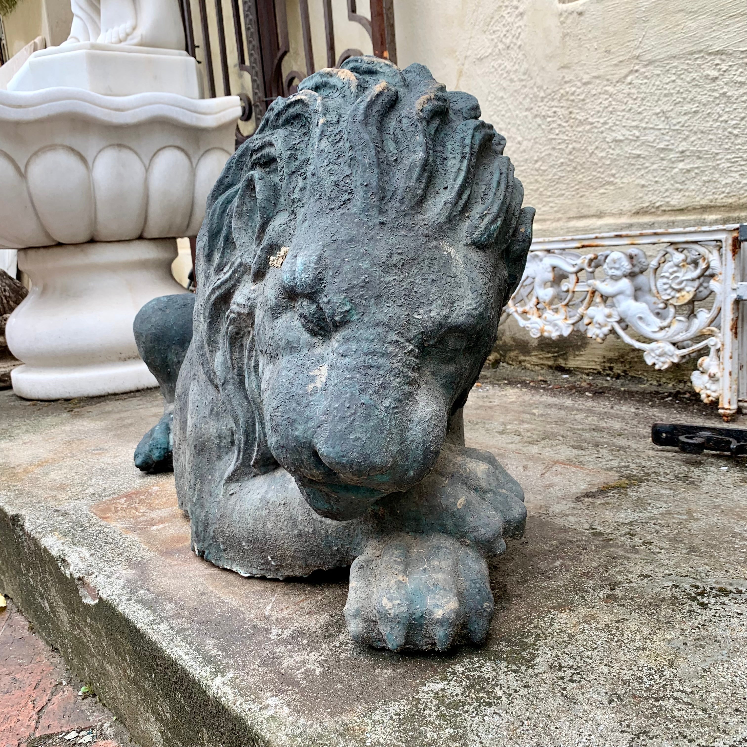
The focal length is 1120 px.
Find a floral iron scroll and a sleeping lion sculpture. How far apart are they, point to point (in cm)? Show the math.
Floral iron scroll: pixel (640, 297), depth ≈ 196.0 cm
Sleeping lion sculpture: pixel (350, 352), depth ≈ 92.8 cm
Offset in the image plane ≈ 49.8 cm
Depth offset = 196.0 - 92.8 = 103.2 cm
Distance = √(offset in the image plane² + depth offset²) = √(49.8² + 103.2²) = 114.6 cm
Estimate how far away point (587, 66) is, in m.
2.15
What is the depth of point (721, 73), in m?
1.92
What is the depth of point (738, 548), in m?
1.18
